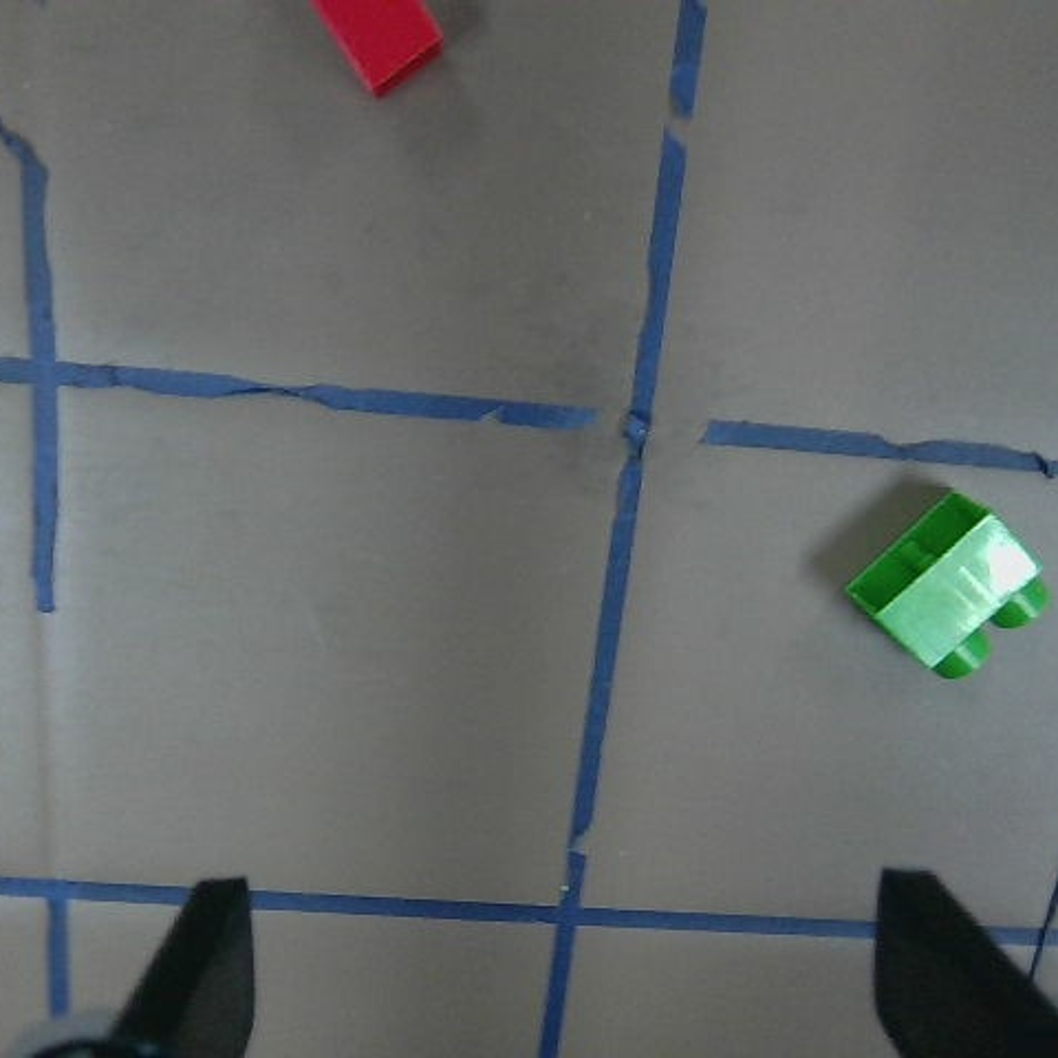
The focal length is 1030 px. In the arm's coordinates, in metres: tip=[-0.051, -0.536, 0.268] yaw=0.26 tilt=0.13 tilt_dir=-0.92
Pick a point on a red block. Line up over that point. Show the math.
Red block: pixel (386, 38)
Going straight down, the gripper lands at: (479, 515)
Gap right in the picture ≈ -0.029 m
Gap up in the picture ≈ 0.178 m
Picture right, in the arm's axes = (cos(yaw), sin(yaw)) = (cos(0.26), sin(0.26)) = (0.966, 0.257)
Picture up, in the arm's axes = (-sin(yaw), cos(yaw)) = (-0.257, 0.966)
Move = gap right · picture right + gap up · picture up = -0.029 · (0.966, 0.257) + 0.178 · (-0.257, 0.966) = (-0.074, 0.164) m
Target = tip + move = (-0.051, -0.536) + (-0.074, 0.164) = (-0.125, -0.372) m
Distance to move = √((-0.074)² + 0.164²) = 0.180 m
Lined up before moving (within 0.02 m)? 0.180 ≥ 0.02, so no
